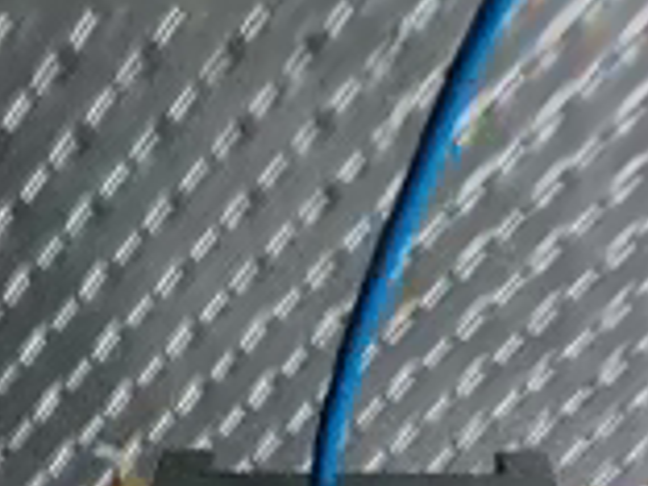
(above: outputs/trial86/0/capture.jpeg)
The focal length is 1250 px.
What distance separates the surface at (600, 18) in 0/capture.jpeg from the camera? It's 30.0 centimeters away.
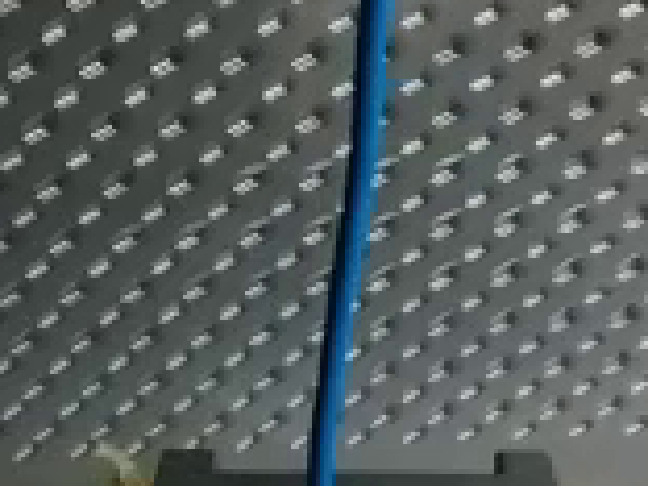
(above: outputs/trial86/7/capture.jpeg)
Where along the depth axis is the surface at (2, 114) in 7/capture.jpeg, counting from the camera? It's 37.0 centimeters away.
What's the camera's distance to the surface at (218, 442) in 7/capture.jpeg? Estimated at 44.7 centimeters.
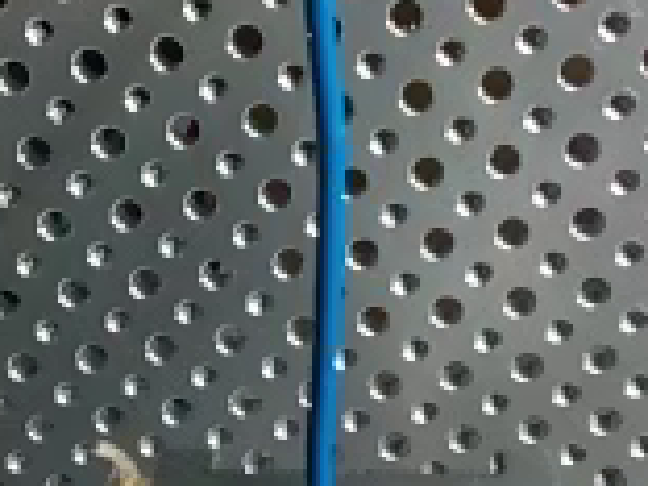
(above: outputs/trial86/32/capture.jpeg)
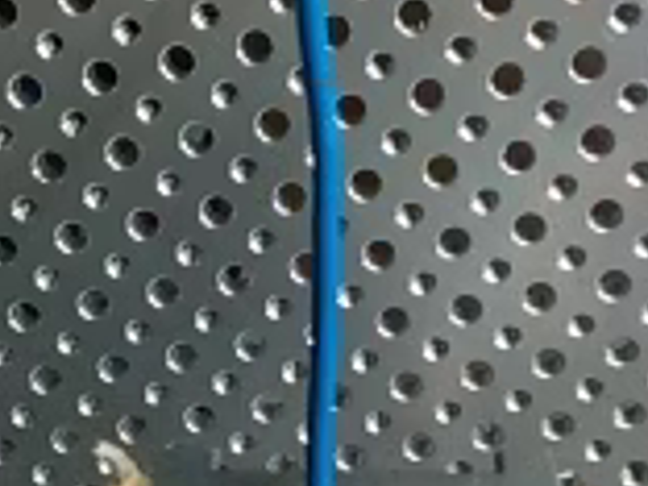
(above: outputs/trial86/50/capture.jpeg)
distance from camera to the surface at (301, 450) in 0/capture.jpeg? It's 36.1 centimeters away.
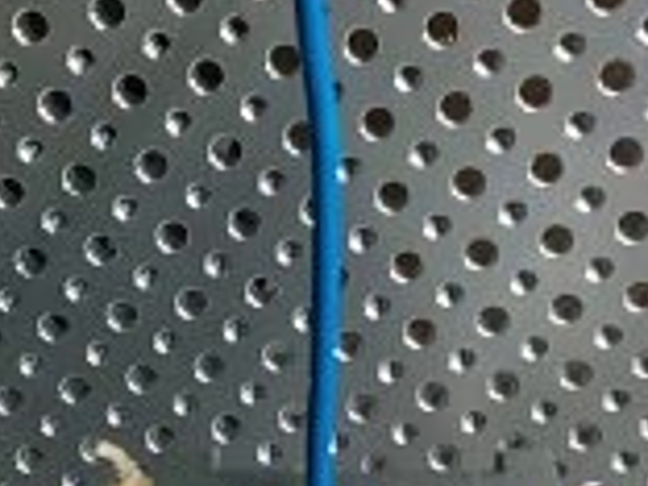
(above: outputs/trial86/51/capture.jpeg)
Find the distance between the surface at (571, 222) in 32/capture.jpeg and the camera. Its depth is about 32.9 centimeters.
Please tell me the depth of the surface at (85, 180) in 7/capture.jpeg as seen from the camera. Around 38.3 centimeters.
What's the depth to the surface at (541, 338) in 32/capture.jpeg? Its depth is about 34.1 centimeters.
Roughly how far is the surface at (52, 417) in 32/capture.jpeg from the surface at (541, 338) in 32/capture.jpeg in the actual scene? My estimate is 14.1 centimeters.
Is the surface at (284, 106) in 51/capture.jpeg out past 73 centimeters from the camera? No.
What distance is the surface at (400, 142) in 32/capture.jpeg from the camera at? About 32.4 centimeters.
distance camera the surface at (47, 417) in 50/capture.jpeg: I'd estimate 35.7 centimeters.
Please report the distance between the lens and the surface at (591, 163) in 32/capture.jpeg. Its depth is about 32.3 centimeters.
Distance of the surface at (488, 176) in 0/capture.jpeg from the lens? Looks like 31.9 centimeters.
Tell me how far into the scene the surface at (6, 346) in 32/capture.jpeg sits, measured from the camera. Looks like 35.0 centimeters.
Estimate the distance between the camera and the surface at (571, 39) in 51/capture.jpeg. I'd estimate 31.5 centimeters.
